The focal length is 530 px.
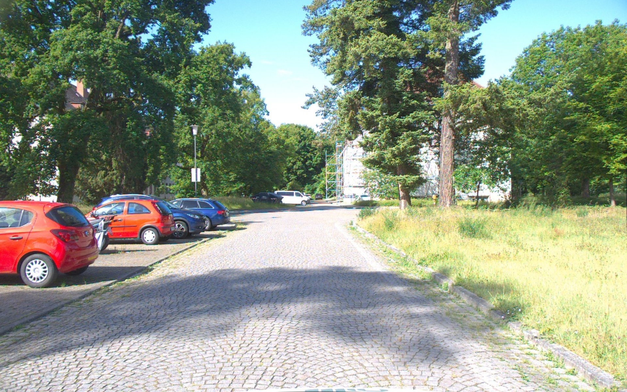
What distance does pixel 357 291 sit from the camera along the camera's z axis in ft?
27.4

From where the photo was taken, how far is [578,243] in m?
13.3

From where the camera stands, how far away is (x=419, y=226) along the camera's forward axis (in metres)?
18.1

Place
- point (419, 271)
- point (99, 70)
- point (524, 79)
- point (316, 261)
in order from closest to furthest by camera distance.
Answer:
1. point (419, 271)
2. point (316, 261)
3. point (99, 70)
4. point (524, 79)

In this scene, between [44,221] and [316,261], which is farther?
[316,261]

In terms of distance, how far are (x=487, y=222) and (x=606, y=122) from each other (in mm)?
21313

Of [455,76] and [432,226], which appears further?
[455,76]

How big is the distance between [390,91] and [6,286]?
2457cm

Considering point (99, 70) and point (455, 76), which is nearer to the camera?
point (455, 76)

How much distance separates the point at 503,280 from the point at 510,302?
1.34m

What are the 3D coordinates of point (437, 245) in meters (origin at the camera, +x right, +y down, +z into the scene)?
(2.84, 1.19, 12.60)

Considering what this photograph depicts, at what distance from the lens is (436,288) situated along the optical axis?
9036mm

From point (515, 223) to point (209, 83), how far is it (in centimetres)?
2837

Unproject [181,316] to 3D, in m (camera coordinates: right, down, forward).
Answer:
(-1.75, 1.51, 6.75)

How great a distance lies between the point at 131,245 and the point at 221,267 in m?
7.21

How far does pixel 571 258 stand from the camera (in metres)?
10.9

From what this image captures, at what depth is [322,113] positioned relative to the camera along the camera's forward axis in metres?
35.7

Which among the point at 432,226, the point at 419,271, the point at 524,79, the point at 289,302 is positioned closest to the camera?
the point at 289,302

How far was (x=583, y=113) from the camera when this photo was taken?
40402mm

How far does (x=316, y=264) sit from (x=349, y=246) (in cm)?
409

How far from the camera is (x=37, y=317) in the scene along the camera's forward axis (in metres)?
7.09

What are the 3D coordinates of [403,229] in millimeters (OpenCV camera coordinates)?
(2750, 1123, 17011)

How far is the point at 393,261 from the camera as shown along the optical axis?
12.9 meters
